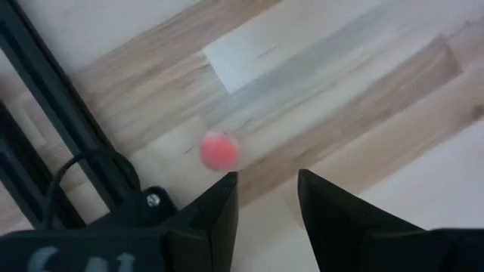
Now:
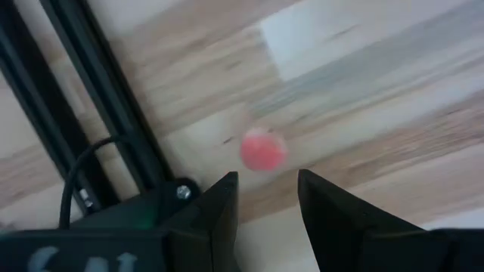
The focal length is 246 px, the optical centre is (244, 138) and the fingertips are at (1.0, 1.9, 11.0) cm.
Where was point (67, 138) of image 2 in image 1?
[28, 170]
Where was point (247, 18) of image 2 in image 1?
[192, 46]
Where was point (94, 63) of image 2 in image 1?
[56, 95]
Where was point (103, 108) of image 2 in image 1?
[66, 134]
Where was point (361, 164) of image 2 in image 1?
[303, 152]
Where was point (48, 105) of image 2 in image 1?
[6, 140]
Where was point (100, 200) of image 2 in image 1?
[67, 227]
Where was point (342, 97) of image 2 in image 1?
[277, 100]
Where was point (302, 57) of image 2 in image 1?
[241, 73]
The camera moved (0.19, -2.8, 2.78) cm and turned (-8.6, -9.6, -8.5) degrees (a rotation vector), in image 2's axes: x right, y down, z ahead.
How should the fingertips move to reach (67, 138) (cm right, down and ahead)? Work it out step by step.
In image 1: (28, 170)
Lens distortion: small
Without the rotation = (28, 170) rotated by (8.6, 9.6, 8.5) degrees = (92, 106)
Disparity in y = 106 - 138 = -32 px
Pixels from centre = 106 - 138 = -32 px
Depth = (focal length * move down - pixels from centre * move ahead) / disparity = (246 * (-2.8) - (-32) * 2.78) / (-32) = (-688.8 - (-88.96)) / (-32) = -599.84 / (-32) = 18.7 cm
Right of the camera ≈ -13.6 cm
Down from the camera ≈ 0.0 cm
Offset = (right, down, depth) - fingertips = (-13.6, 0.0, 18.7) - (1.0, 1.9, 11.0) = (-14.6, -1.9, 7.7) cm
Would the fingertips close on that exact spot? no
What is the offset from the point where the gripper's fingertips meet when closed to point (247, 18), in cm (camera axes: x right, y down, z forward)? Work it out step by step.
In image 1: (192, 46)
Lens distortion: small
Without the rotation = (192, 46) rotated by (8.6, 9.6, 8.5) degrees = (249, -1)
Disparity in y = -1 - 18 = -19 px
Pixels from centre = -1 - 138 = -139 px
Depth = (focal length * move down - pixels from centre * move ahead) / disparity = (246 * (-2.8) - (-139) * 2.78) / (-19) = (-688.8 - (-386.42)) / (-19) = -302.38 / (-19) = 15.9 cm
Right of the camera = (x - centre x) * depth / focal length = (247 - 244) * 15.9 / 246 = 0.2 cm
Down from the camera = (y - centre y) * depth / focal length = (18 - 138) * 15.9 / 246 = -7.8 cm
Offset = (right, down, depth) - fingertips = (0.2, -7.8, 15.9) - (1.0, 1.9, 11.0) = (-0.8, -9.7, 4.9) cm
Would the fingertips close on that exact spot? no
